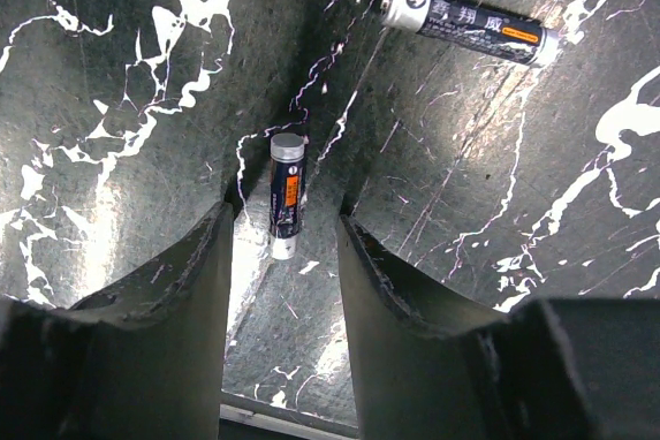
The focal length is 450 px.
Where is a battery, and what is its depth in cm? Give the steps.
Pixel: (492, 32)
Opposite edges: (382, 3), (557, 49)
Size in pixels = √((557 - 382)² + (49 - 3)²) = 181 px
Real size ≈ 4.3 cm
Depth = focal length · real size / size in pixels = 450 · 4.3 / 181 = 10.7 cm
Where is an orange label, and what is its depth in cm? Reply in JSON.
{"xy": [530, 38], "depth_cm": 10.6}
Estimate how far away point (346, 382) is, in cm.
6.1
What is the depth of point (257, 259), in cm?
10.5
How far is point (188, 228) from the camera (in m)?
0.16
